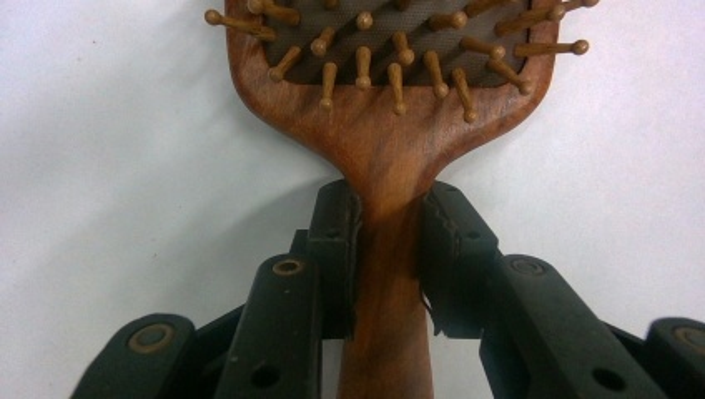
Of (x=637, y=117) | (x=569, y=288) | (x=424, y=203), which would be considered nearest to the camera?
(x=569, y=288)

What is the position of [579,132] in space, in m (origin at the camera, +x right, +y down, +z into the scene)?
(0.070, -0.021, 0.110)

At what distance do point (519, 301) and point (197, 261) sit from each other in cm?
8.9

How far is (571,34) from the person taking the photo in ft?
0.351

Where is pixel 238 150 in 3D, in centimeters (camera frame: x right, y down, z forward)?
(-3.4, -1.5, 10.6)

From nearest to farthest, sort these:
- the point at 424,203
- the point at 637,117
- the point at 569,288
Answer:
the point at 569,288, the point at 424,203, the point at 637,117

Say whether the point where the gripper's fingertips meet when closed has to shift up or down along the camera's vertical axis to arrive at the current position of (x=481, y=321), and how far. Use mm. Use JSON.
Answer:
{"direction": "down", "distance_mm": 24}

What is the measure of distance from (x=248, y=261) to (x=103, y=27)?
0.257ft

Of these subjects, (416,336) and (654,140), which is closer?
(416,336)

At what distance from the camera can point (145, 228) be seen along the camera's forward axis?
10.7 cm

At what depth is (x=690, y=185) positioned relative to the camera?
113 mm

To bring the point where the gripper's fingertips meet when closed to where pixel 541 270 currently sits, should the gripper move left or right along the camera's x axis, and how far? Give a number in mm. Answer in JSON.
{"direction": "right", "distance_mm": 26}

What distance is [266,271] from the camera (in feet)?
0.227

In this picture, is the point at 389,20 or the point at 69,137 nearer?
the point at 389,20

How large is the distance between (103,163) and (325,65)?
0.074 meters

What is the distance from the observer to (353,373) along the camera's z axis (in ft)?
0.294

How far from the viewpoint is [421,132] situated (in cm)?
8.4

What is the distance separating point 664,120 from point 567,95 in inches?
1.26

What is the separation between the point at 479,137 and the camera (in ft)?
0.277

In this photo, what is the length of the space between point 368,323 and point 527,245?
0.059 m

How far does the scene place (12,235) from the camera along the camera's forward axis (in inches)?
4.15

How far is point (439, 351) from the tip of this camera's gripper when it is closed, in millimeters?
50

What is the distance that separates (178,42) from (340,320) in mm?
89

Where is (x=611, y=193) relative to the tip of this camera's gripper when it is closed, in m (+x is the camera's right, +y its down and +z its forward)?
(0.071, -0.004, 0.001)

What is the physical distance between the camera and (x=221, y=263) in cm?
10.9

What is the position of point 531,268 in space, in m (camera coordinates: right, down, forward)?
(0.034, 0.013, 0.069)

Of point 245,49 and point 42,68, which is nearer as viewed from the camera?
point 245,49
